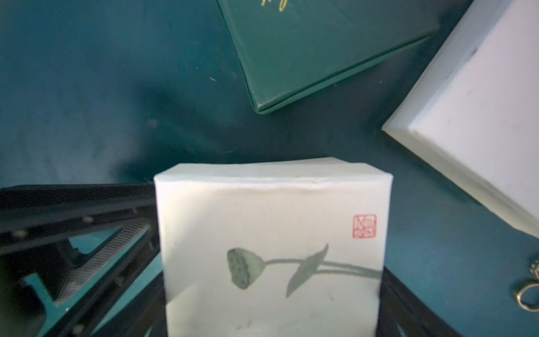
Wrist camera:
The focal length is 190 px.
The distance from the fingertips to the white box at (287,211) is 4.2 cm.
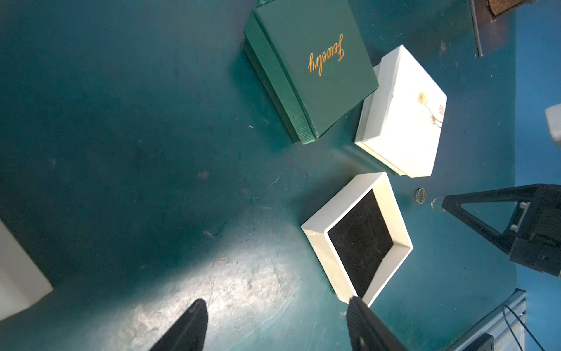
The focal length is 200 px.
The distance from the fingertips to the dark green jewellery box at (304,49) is 14.4 cm.
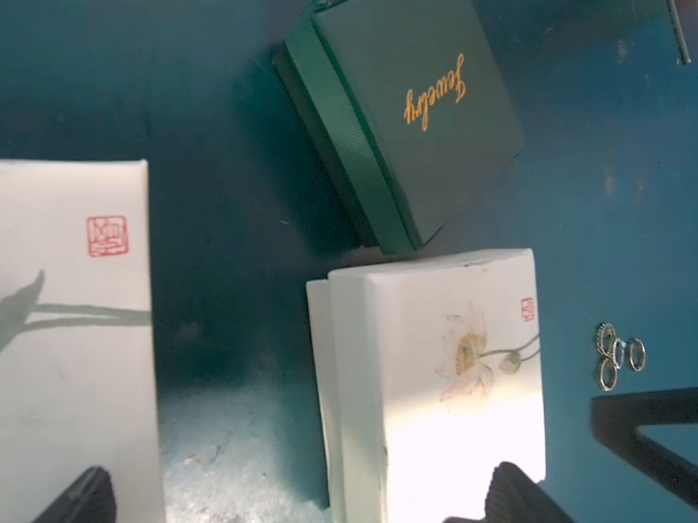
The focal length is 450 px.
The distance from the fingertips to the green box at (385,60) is 11.9 cm.
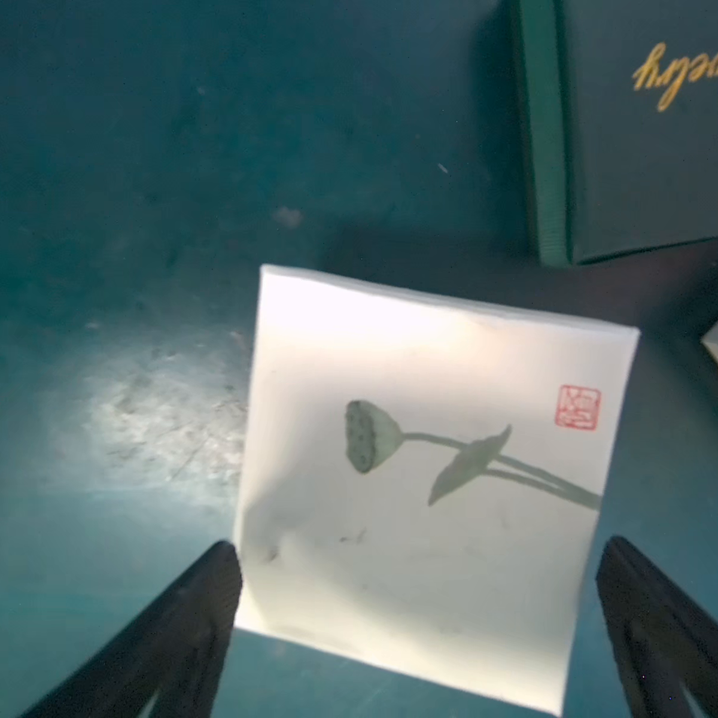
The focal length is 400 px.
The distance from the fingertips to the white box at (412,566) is 0.2 cm.
